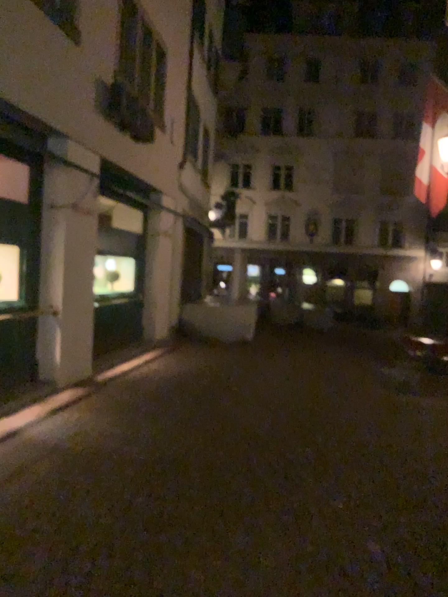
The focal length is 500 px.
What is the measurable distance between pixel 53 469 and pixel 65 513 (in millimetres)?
718

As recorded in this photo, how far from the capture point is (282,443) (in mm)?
4859

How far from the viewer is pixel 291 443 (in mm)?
4879

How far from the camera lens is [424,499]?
393cm

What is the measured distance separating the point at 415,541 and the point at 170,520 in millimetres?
1585

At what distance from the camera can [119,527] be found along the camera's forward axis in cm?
313

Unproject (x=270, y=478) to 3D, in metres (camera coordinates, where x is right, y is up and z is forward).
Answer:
(0.38, -1.50, 4.05)

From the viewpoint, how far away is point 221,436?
4.97 meters

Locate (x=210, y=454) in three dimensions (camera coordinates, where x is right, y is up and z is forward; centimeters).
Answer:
(-12, -144, 447)

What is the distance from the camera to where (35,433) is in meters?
4.59

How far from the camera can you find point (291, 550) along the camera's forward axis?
9.89 feet

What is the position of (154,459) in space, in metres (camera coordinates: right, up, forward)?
(-0.59, -1.42, 4.28)

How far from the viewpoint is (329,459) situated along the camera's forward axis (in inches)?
179

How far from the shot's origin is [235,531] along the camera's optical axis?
318cm
